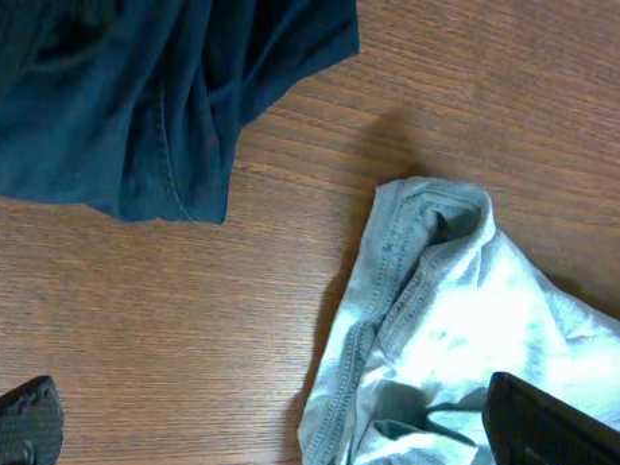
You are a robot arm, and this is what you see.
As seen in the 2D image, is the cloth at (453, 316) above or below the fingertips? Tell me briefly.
The cloth at (453, 316) appears above the fingertips in the 2D image.
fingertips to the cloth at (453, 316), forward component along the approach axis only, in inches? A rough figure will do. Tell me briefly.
3 inches in the pointing direction.
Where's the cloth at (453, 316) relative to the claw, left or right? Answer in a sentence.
For the cloth at (453, 316), it's right.
